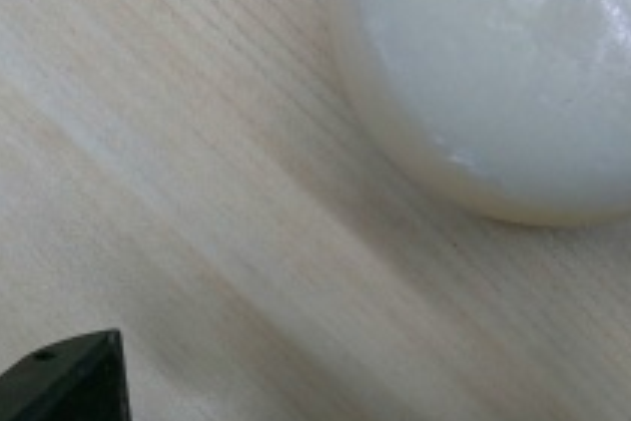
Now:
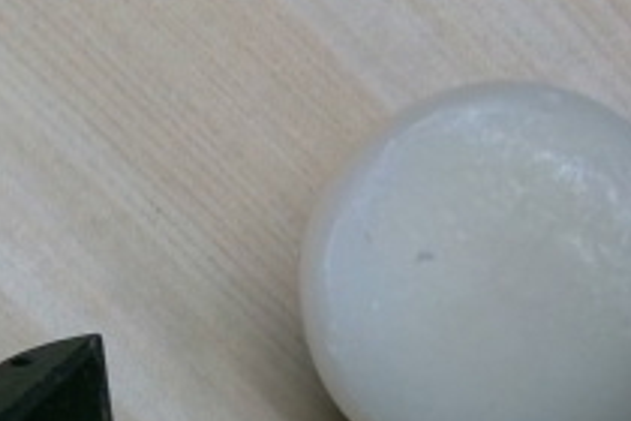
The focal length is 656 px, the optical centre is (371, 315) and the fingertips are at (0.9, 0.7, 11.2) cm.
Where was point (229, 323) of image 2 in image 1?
[240, 80]
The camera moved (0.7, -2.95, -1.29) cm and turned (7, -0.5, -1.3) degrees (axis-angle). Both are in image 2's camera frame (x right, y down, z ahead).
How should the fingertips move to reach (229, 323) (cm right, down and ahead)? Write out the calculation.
Match in image 1: (240, 80)
Lens distortion: small
Without the rotation = (240, 80) rotated by (-7, 0.5, 1.3) degrees = (255, 165)
Disparity in y = 165 - 323 = -158 px
Pixels from centre = 165 - 315 = -150 px
Depth = (focal length * move down - pixels from centre * move ahead) / disparity = (656 * (-2.95) - (-150) * (-1.29)) / (-158) = (-1935.2 - 193.5) / (-158) = -2128.7 / (-158) = 13.5 cm
Right of the camera = (x - centre x) * depth / focal length = (229 - 371) * 13.5 / 656 = -2.9 cm
Down from the camera = (y - centre y) * depth / focal length = (323 - 315) * 13.5 / 656 = 0.2 cm
Offset = (right, down, depth) - fingertips = (-2.9, 0.2, 13.5) - (0.9, 0.7, 11.2) = (-3.8, -0.5, 2.3) cm
Would the fingertips close on that exact spot? no
